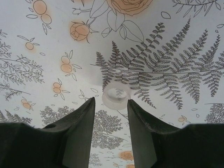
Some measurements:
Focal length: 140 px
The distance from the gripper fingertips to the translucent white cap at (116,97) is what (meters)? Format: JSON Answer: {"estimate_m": 0.020}
